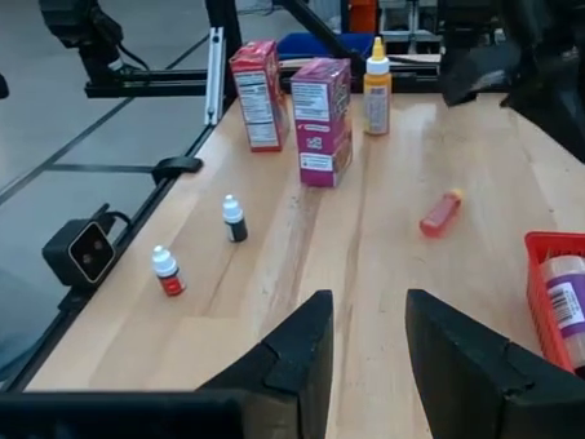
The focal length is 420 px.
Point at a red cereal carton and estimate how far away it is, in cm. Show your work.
Location: (255, 60)
Opposite edges: (251, 41), (269, 150)
Size in the image = √((269 − 251)² + (150 − 41)²) = 110 px
Real size ≈ 13.0 cm
Distance from the camera = focal length × real size / size in the image = 420 × 13.0 / 110 = 49.6 cm
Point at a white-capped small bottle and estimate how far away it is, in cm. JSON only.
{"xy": [231, 211], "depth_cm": 39.6}
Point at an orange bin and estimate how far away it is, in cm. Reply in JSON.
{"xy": [548, 244], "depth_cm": 30.8}
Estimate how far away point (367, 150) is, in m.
0.536
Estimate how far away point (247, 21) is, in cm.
406.3
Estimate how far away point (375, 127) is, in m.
0.556
